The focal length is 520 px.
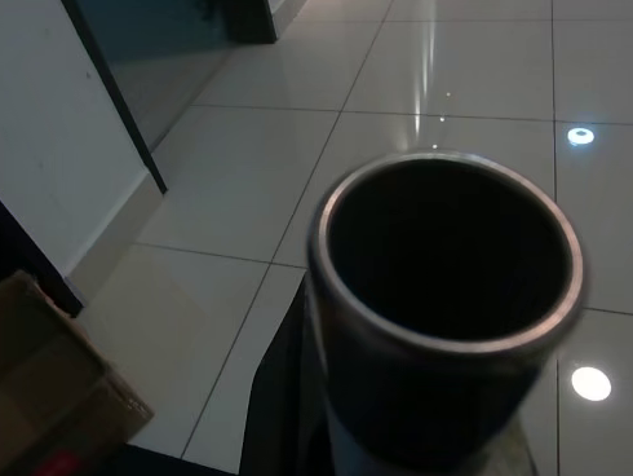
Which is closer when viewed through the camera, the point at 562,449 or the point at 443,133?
the point at 562,449

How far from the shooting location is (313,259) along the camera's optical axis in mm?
57

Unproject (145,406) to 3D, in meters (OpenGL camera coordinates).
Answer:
(-0.262, -0.258, -0.795)

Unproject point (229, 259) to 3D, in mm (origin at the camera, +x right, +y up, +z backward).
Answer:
(-172, -42, -1013)

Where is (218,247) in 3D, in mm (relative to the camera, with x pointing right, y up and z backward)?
(-197, -20, -1036)

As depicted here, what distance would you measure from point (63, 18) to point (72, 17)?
0.78 inches

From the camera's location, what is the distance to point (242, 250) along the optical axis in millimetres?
1021

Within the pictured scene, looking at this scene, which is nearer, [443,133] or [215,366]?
[215,366]

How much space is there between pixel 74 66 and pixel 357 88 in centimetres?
68.5

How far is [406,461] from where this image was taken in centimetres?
6.1

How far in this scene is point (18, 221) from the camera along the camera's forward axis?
32.78 inches

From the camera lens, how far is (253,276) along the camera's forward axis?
38.53 inches

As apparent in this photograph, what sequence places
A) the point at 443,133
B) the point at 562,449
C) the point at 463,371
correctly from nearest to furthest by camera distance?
1. the point at 463,371
2. the point at 562,449
3. the point at 443,133

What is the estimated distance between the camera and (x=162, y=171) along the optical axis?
1221mm

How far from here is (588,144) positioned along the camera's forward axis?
3.468ft

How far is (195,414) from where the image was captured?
2.639 feet

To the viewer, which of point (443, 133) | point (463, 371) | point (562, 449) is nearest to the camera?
point (463, 371)

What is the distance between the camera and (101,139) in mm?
980

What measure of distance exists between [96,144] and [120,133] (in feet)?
0.220

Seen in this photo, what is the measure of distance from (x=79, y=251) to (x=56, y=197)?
0.379 ft

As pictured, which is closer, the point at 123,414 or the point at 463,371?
the point at 463,371

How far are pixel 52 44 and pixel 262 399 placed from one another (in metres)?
0.964

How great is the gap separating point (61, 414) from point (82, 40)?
25.18 inches
